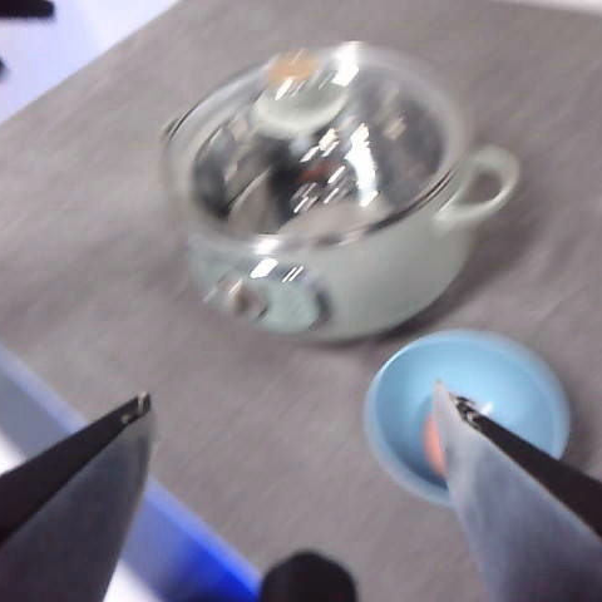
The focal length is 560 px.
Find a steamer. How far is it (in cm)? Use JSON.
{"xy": [315, 275], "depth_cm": 38.4}
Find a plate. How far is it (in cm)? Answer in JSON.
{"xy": [513, 378], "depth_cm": 39.0}
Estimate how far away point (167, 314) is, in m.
0.537
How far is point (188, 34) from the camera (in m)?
0.881
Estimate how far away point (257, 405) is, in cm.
45.7
